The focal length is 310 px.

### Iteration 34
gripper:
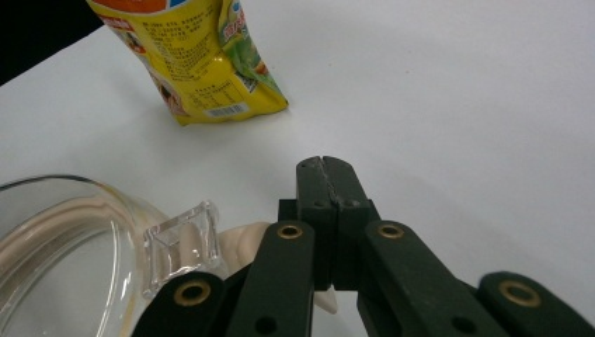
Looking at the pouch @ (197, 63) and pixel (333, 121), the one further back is pixel (333, 121).

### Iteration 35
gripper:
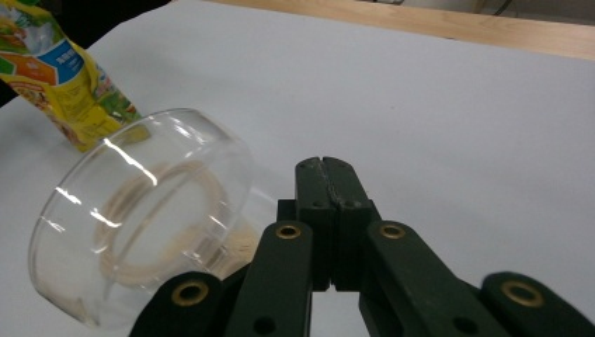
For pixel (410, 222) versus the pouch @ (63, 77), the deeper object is the pouch @ (63, 77).
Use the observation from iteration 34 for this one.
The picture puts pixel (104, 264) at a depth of nineteen centimetres.
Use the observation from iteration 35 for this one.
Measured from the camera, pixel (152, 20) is fifty-five centimetres away.
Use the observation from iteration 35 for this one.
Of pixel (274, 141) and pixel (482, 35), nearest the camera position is pixel (274, 141).
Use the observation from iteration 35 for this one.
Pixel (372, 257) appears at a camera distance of seven centimetres.
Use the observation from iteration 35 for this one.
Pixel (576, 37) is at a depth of thirty-four centimetres.
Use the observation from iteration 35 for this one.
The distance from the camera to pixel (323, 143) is thirty centimetres.
